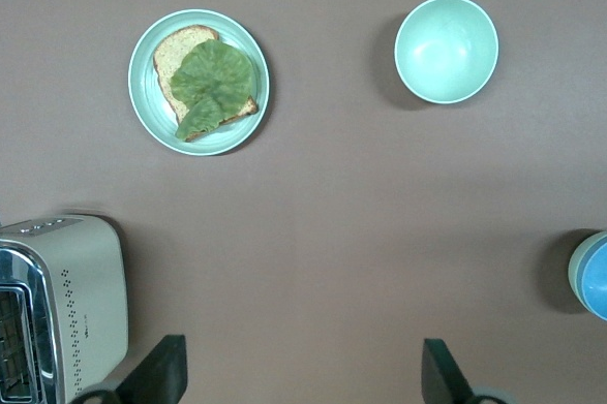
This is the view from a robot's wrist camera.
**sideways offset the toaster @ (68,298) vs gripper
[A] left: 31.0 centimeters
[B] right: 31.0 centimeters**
A

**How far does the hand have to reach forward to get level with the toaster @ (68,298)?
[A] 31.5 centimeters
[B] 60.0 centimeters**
A

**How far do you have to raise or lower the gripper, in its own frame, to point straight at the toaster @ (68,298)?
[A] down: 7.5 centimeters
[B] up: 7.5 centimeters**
A

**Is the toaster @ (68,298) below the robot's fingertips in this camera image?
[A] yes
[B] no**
B

